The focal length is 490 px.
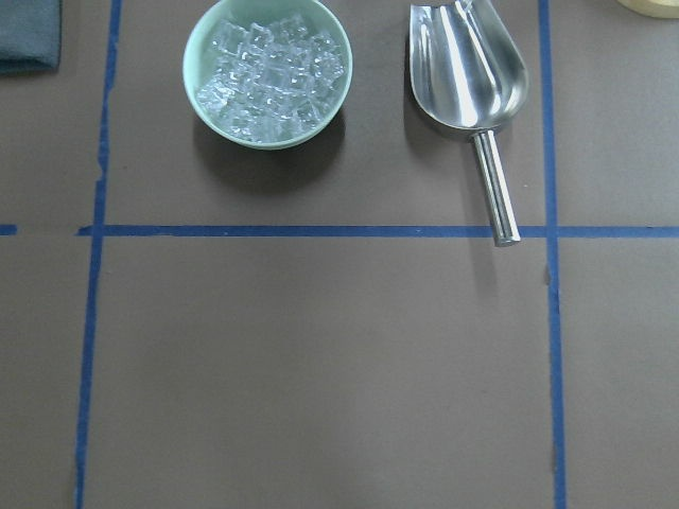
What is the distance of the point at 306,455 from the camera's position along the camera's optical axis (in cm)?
41.3

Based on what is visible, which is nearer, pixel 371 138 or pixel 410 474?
pixel 410 474

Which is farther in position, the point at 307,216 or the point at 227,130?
the point at 307,216

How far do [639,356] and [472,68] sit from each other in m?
0.288

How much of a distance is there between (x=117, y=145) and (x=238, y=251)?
0.482ft

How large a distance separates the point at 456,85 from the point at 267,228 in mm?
205

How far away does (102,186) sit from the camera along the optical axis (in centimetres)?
43.8

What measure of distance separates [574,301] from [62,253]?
0.451m

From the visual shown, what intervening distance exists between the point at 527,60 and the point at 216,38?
0.279 metres

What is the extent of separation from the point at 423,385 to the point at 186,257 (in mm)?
234

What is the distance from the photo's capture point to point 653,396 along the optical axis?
0.419 metres

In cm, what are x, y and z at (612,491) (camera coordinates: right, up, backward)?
(22.8, -20.1, -41.0)

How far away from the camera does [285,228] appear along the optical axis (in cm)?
43.4

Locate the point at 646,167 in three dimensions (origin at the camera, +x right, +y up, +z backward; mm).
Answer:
(276, 78, -442)

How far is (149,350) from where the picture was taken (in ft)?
1.385

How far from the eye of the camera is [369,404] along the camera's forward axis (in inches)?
16.44

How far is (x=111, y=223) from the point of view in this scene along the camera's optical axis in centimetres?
43.4

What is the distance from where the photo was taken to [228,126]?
0.403 metres

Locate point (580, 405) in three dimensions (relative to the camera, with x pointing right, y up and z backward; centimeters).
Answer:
(20.5, -13.0, -41.8)

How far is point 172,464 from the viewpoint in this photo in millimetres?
411
